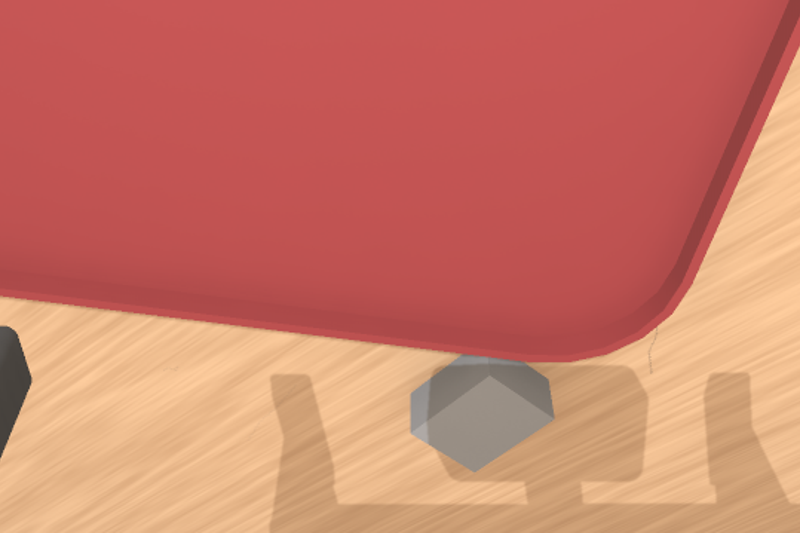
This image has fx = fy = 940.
* **TCP approach offset of the block at column 480, row 409:** 10 centimetres
* **distance from fingertips to pixel column 358, row 346:** 16 centimetres
* **L/R offset from the jaws to pixel column 542, row 312:** 3 centimetres right
* **lateral correction for pixel column 739, row 272:** 8 centimetres right
